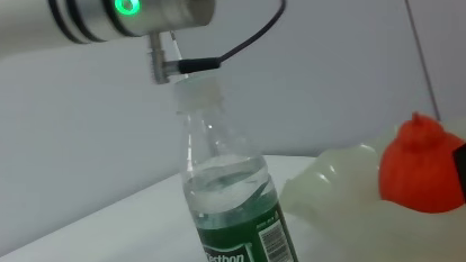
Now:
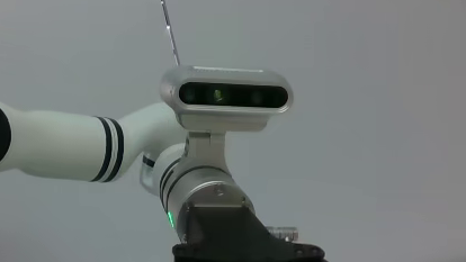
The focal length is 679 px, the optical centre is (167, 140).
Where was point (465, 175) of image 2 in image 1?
[156, 99]
